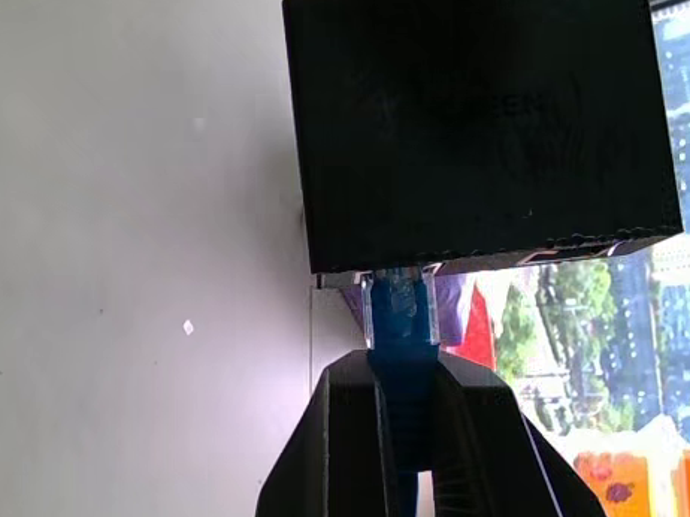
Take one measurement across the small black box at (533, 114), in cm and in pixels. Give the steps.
True span ≈ 5.1 cm
Endpoints: (298, 140), (662, 100)
Apparent span = √((662 − 298)² + (140 − 100)²) = 366 px
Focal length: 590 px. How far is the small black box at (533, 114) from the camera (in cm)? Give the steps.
Distance = focal length × true span / apparent span = 590 × 5.1 / 366 = 8.2 cm
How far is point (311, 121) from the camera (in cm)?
8.6
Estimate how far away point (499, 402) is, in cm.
7.5
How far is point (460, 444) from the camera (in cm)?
7.0
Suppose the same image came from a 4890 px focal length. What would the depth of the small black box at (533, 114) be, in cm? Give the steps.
Distance = focal length × true span / apparent span = 4890 × 5.1 / 366 = 68.1 cm
